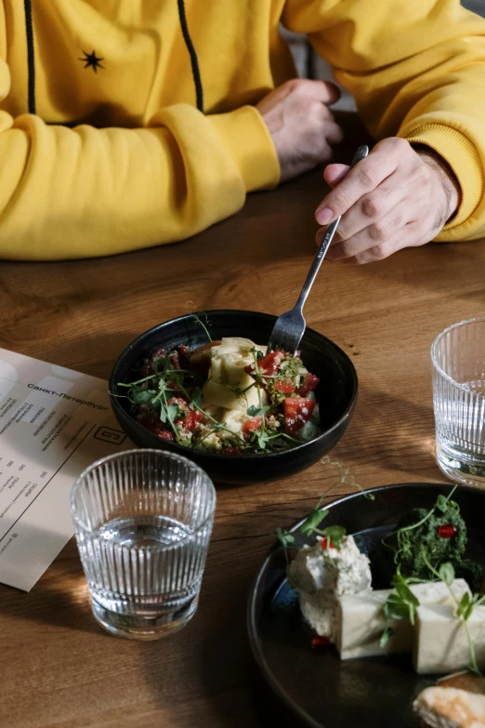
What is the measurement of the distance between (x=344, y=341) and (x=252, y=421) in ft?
0.83

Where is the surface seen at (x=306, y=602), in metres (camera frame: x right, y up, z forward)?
(0.05, -0.20, 0.68)

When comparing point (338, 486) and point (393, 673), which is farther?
point (338, 486)

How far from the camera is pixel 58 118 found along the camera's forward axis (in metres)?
1.47

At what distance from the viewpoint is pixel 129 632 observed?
0.70 meters

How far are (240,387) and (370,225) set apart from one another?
39 cm

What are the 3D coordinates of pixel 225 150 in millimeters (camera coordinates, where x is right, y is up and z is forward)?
(-27, 331, 1283)

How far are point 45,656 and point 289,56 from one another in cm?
123

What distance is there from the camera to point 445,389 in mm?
837

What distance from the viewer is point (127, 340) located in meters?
1.08

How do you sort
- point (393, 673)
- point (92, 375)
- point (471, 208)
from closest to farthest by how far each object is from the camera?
point (393, 673) < point (92, 375) < point (471, 208)

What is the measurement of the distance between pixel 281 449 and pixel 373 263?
478 millimetres

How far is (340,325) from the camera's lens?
109cm

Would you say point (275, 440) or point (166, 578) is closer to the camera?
point (166, 578)

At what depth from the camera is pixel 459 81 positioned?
52.9 inches

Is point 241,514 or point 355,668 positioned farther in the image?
point 241,514

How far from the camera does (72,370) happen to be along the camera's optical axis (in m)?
1.02

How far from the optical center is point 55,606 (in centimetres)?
73

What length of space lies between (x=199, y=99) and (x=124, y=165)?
31cm

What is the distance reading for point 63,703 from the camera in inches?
25.6

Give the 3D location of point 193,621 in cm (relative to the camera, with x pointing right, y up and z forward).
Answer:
(-4, -22, 72)

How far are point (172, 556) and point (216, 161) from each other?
2.45ft

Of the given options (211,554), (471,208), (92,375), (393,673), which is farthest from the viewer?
(471,208)
